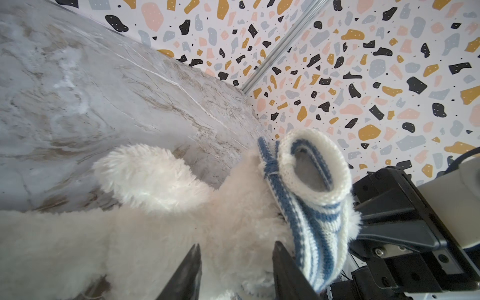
[INFO] forward gripper travel left to the teddy bear at (282, 198): 18 mm
[INFO] the teddy bear at (282, 198) lateral offset from jaws: 28 mm right
[INFO] Vertical fingertip aim correction toward the teddy bear at (282, 198) (wrist cam): up
